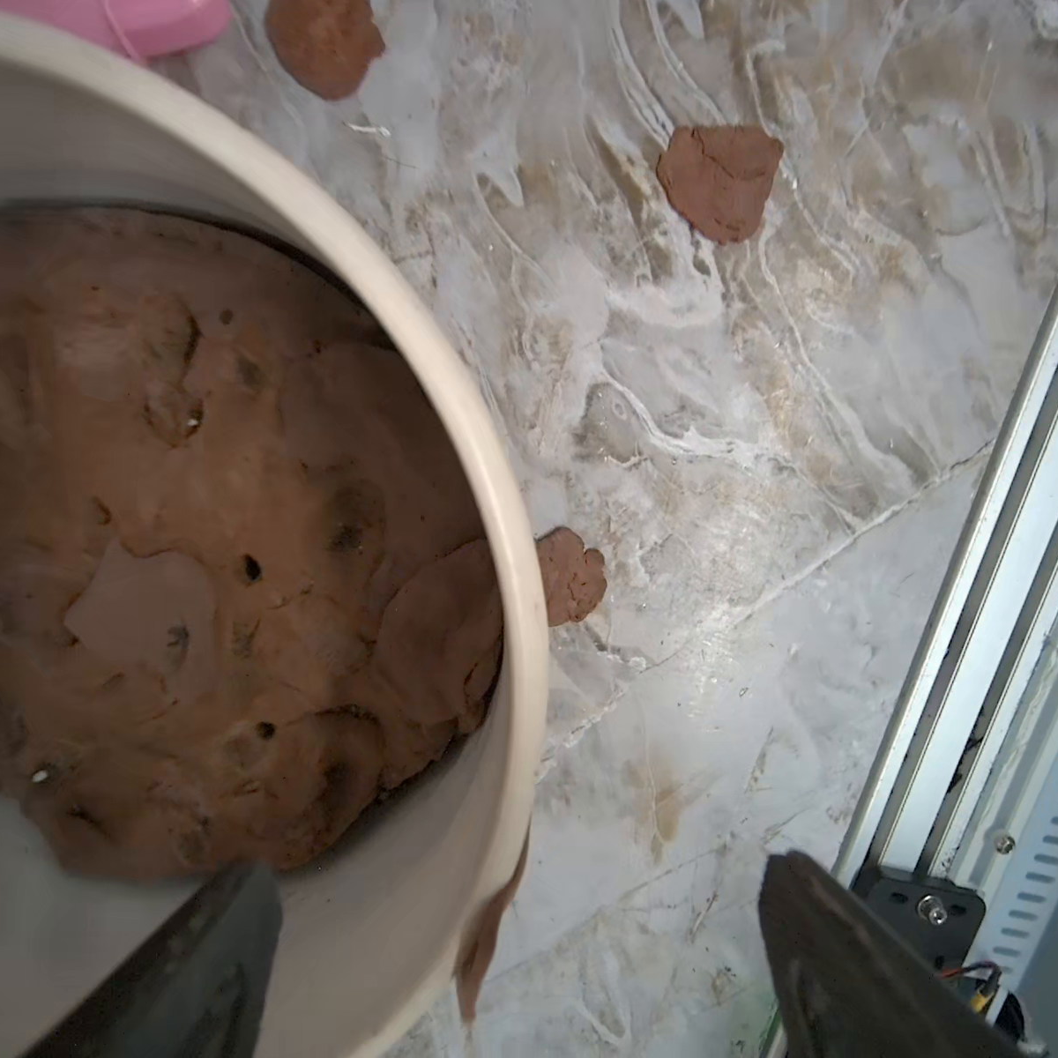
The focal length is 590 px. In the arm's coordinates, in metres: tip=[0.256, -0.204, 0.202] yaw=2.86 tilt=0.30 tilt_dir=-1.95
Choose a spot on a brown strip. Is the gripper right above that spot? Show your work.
Brown strip: at (481, 943)
Spot straight below the gripper: (519, 824)
Error right in the image ≈ -0.007 m
Error up in the image ≈ -0.025 m
Image right, in the arm's axes = (cos(yaw), sin(yaw)) = (cos(2.86), sin(2.86)) = (-0.961, 0.278)
Image up, in the arm's axes = (-sin(yaw), cos(yaw)) = (-0.278, -0.961)
Move = error right · image right + error up · image up = -0.007 · (-0.961, 0.278) + (-0.025) · (-0.278, -0.961) = (0.014, 0.022) m
Target = tip + move = (0.256, -0.204) + (0.014, 0.022) = (0.270, -0.182) m
Distance to move = √(0.014² + 0.022²) = 0.026 m
Lined up (within 0.02 m)? 0.026 ≥ 0.02, so no
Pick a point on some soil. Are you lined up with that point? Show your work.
Soil: at (100, 550)
Spot straight below the gripper: (519, 824)
Error right in the image ≈ -0.108 m
Error up in the image ≈ 0.041 m
Image right, in the arm's axes = (cos(yaw), sin(yaw)) = (cos(2.86), sin(2.86)) = (-0.961, 0.278)
Image up, in the arm's axes = (-sin(yaw), cos(yaw)) = (-0.278, -0.961)
Move = error right · image right + error up · image up = -0.108 · (-0.961, 0.278) + 0.041 · (-0.278, -0.961) = (0.092, -0.069) m
Target = tip + move = (0.256, -0.204) + (0.092, -0.069) = (0.348, -0.273) m
Distance to move = √(0.092² + (-0.069)²) = 0.115 m
Lined up (within 0.02 m)? 0.115 ≥ 0.02, so no
